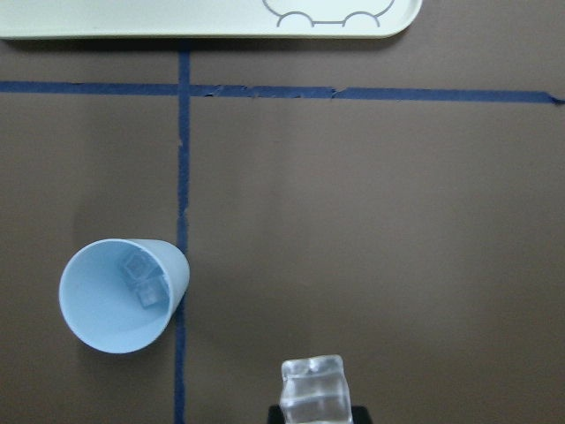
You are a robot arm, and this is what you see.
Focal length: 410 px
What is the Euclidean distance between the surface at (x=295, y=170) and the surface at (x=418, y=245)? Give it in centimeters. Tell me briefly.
Around 12.3 centimeters.
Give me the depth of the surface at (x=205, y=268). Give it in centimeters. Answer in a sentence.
I'd estimate 35.3 centimeters.
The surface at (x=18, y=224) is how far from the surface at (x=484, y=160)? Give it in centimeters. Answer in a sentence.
That's roughly 40.4 centimeters.
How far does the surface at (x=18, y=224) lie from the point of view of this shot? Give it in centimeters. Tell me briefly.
35.7 centimeters.
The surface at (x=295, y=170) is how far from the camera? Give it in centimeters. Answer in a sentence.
The surface at (x=295, y=170) sits about 34.7 centimeters away.
